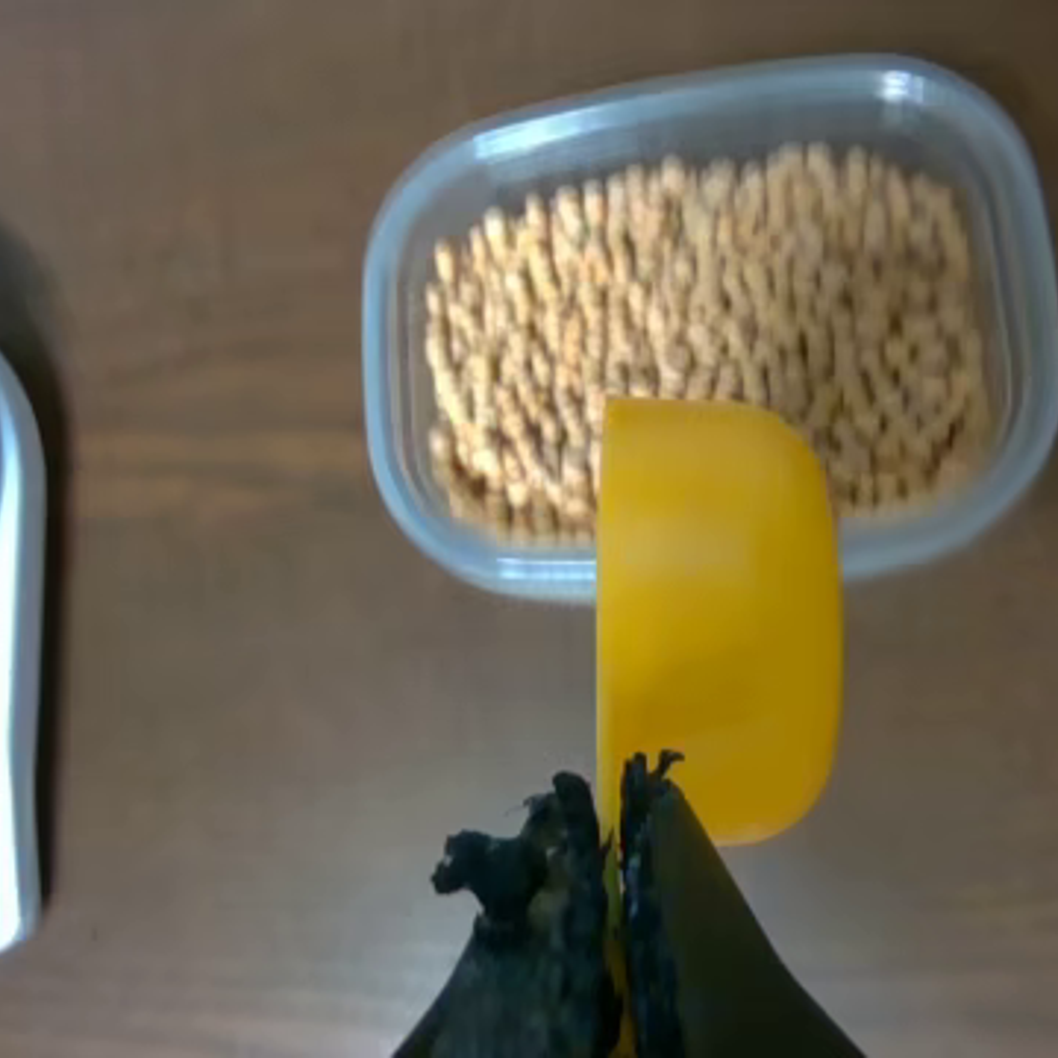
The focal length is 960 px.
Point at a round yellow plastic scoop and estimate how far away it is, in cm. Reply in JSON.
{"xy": [718, 545], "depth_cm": 11.6}
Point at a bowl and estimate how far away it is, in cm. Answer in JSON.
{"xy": [889, 104], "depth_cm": 22.3}
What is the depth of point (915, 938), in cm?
25.9
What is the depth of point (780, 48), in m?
0.300
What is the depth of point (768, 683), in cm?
11.4
